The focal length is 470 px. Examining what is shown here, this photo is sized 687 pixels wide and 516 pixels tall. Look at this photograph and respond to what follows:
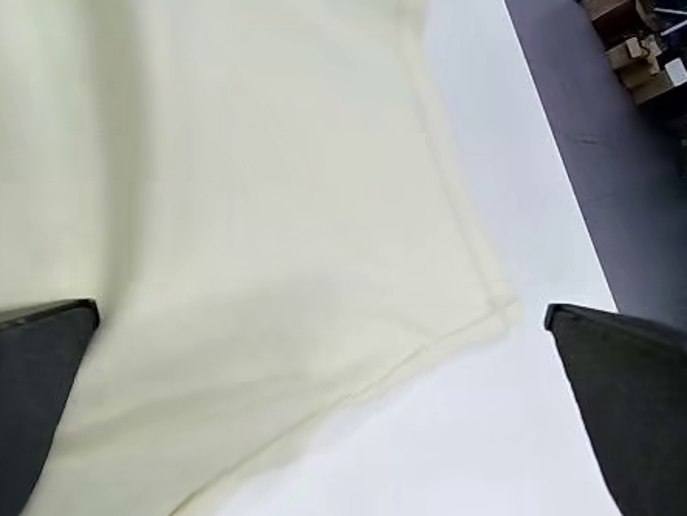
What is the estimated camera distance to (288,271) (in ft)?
0.426

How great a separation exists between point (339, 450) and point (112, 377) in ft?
0.210

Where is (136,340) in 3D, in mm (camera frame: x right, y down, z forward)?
(-42, 17, 94)

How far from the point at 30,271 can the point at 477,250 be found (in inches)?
7.25

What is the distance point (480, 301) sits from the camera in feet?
0.689

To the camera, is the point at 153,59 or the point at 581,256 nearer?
the point at 153,59

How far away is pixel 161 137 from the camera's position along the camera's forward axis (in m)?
0.112

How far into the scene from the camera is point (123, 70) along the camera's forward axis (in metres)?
0.110

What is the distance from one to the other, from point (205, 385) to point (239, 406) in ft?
0.033

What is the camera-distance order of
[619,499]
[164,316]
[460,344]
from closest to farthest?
[619,499] < [164,316] < [460,344]

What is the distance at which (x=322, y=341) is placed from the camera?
0.432ft

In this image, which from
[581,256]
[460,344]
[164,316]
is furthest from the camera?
[581,256]

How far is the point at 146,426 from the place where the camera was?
9.0cm

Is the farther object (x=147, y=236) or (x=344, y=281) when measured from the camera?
(x=344, y=281)

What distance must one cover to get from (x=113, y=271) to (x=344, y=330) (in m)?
0.068

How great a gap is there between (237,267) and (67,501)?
0.197 ft

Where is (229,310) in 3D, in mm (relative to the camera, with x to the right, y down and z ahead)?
(-27, 13, 112)

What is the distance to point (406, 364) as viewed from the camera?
15.7cm

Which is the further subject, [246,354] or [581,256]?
[581,256]

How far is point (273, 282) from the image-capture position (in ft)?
0.409

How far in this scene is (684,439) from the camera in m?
0.062

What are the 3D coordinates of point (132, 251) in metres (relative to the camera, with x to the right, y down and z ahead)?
(-0.045, -0.001, 0.099)

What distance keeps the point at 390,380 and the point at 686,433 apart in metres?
0.093
